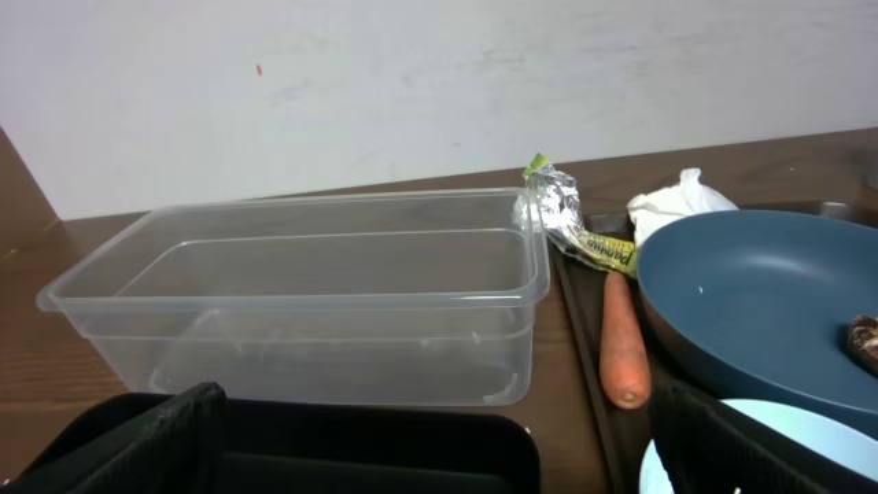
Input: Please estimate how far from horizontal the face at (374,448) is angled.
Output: 83°.
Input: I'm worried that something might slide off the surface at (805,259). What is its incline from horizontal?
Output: 56°.
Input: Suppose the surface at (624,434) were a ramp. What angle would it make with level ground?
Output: 3°.
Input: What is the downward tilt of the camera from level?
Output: 32°.
